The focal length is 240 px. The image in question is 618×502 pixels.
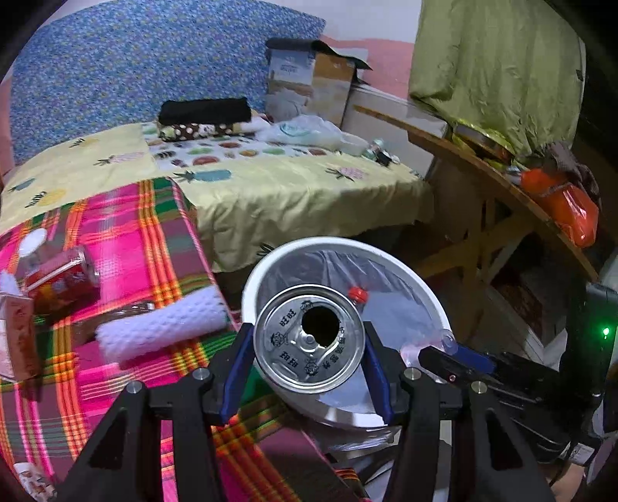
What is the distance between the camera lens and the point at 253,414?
14.7 centimetres

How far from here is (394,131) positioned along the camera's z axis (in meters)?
1.022

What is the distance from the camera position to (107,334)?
12.5 cm

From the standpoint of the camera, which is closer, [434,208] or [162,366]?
[162,366]

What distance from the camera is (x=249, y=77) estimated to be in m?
1.042

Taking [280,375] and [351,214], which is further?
[351,214]

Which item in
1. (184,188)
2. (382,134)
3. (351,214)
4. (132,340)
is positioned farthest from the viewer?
(382,134)

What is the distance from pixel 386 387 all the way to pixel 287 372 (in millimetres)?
45

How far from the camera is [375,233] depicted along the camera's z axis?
3.633ft

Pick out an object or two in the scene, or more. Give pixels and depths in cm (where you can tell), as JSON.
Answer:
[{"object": "carton", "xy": [17, 336]}, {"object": "pink plaid cloth", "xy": [128, 232], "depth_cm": 24.5}, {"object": "white bin", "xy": [270, 267], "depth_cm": 25.8}, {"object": "wooden table", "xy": [483, 174]}, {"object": "yellow sheet", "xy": [294, 193], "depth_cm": 60.8}, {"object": "red drink can", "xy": [309, 340], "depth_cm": 10.4}]

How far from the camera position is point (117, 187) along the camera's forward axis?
1.466 feet

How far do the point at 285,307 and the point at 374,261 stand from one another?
0.797 feet

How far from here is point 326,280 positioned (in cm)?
34.7

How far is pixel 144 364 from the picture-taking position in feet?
0.483

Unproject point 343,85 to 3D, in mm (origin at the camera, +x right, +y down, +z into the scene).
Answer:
(201, -964, 990)

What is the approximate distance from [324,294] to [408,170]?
1.127m

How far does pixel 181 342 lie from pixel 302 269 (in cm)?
18.9

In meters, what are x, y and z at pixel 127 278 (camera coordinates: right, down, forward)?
(-0.188, 0.014, 0.199)
